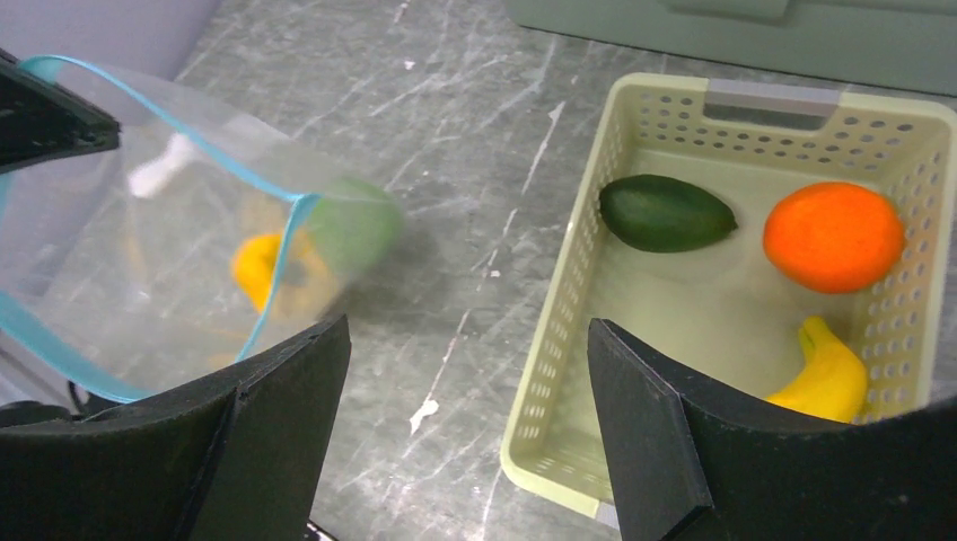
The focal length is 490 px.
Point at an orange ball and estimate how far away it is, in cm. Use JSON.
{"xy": [832, 225], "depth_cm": 29.8}
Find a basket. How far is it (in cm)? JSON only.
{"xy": [752, 140], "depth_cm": 36.6}
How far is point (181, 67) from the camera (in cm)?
63.0
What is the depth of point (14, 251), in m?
0.559
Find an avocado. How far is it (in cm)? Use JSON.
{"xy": [666, 216], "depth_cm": 34.5}
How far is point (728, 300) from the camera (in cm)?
36.9
